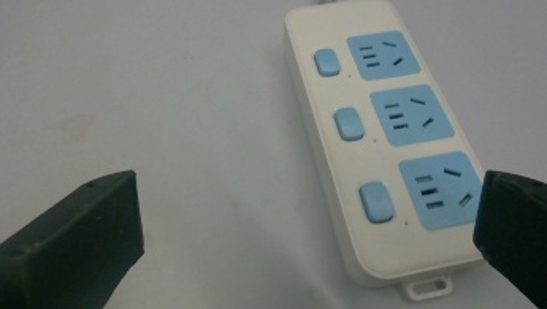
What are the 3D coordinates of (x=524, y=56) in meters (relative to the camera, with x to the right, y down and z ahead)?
(0.170, -0.067, 0.232)

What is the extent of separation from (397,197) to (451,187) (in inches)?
1.00

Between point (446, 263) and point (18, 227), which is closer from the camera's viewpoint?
point (446, 263)

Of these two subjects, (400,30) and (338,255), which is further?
(400,30)

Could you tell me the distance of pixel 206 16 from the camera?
0.26 meters

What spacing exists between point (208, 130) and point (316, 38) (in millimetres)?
83

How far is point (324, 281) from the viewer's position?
16.3cm

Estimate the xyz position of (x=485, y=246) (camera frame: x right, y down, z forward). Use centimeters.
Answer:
(5.5, 2.4, 8.7)

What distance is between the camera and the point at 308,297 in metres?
0.16

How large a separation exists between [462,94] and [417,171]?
9.2 cm

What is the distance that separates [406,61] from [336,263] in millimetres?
117

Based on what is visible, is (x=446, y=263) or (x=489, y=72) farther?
(x=489, y=72)

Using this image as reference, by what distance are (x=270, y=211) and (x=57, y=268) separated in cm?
12.4

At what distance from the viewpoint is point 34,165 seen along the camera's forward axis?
0.20m

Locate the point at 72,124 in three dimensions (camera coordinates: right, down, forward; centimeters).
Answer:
(-12.3, -1.8, 21.0)

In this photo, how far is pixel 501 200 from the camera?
3.21 inches

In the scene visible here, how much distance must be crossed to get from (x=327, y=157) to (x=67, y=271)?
0.393 ft

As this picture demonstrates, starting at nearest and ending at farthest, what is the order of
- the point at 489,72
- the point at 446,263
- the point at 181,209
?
the point at 446,263 → the point at 181,209 → the point at 489,72

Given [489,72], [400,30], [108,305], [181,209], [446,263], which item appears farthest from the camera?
[489,72]

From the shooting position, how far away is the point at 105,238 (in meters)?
0.08

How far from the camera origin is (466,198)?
15.1 cm

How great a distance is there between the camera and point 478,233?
0.09m

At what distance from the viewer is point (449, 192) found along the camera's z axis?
153 millimetres
